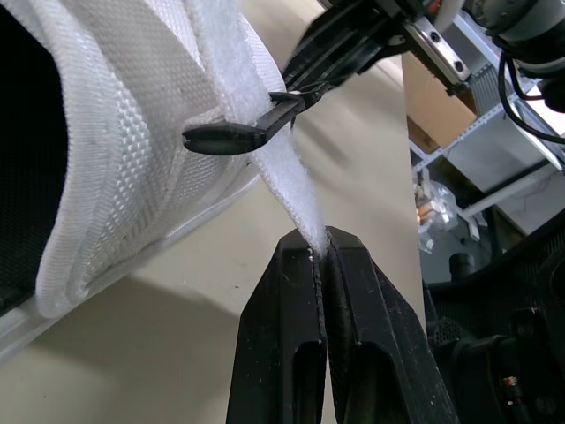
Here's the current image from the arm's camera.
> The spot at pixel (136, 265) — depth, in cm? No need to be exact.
10 cm
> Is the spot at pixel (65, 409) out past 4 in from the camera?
No
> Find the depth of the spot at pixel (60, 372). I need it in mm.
79 mm
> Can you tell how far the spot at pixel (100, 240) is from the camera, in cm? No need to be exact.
7 cm
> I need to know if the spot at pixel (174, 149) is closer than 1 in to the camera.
No
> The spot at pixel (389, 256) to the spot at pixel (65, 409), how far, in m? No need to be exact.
0.15 m
